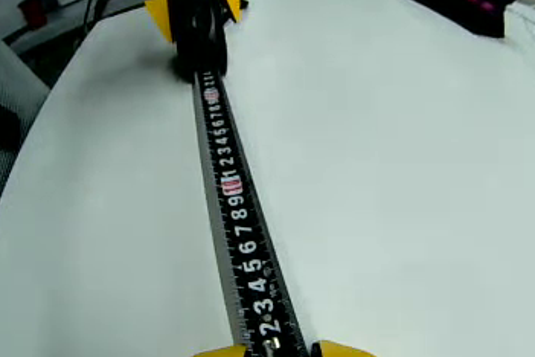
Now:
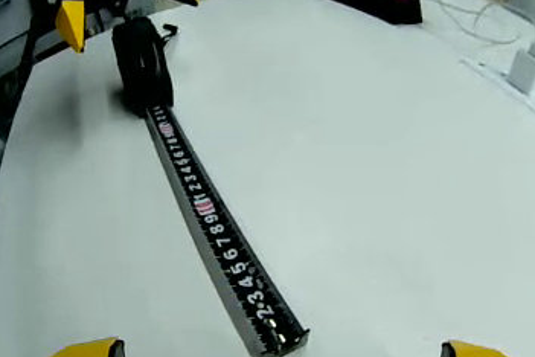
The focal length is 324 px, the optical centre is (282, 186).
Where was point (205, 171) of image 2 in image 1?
[241, 145]
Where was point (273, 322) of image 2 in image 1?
[277, 342]
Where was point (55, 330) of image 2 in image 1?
[44, 287]
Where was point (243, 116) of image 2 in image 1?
[299, 98]
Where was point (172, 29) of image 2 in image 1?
[244, 3]
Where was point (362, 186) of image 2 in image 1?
[418, 198]
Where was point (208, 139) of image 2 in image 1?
[255, 116]
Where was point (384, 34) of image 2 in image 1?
[464, 42]
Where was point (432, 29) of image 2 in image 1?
[513, 46]
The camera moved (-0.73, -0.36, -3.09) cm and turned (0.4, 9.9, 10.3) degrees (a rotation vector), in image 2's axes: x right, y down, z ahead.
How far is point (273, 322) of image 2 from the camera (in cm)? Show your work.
In image 1: (277, 342)
Lens distortion: too large to triangulate
Depth ≈ 14.5 cm
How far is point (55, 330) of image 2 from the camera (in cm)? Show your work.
In image 1: (44, 287)
Lens distortion: too large to triangulate
Depth ≈ 14.8 cm
